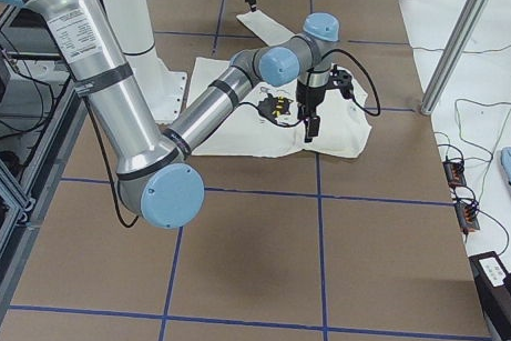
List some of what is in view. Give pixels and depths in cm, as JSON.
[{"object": "orange black connector box", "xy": [456, 174], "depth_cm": 137.7}]
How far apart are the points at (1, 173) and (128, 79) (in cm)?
161.5
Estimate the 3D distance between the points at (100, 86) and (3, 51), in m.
1.575
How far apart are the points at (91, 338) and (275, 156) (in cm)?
75.0
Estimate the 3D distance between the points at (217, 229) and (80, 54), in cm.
65.5
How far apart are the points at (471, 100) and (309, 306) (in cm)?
116.1
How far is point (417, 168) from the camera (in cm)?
130.1
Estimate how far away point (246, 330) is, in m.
1.002
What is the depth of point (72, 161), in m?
1.306
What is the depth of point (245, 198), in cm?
122.9
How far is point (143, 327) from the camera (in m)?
1.006
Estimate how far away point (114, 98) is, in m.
0.640
